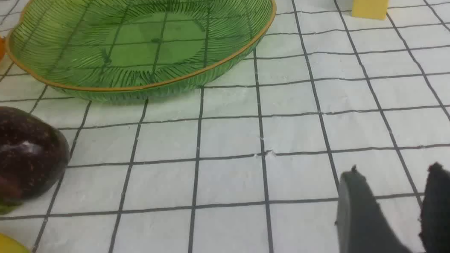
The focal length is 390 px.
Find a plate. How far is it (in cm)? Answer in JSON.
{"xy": [141, 26], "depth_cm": 42.1}
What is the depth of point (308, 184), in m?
0.256
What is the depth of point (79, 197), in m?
0.261
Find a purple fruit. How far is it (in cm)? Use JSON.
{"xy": [12, 155], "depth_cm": 23.2}
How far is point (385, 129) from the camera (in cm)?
28.8
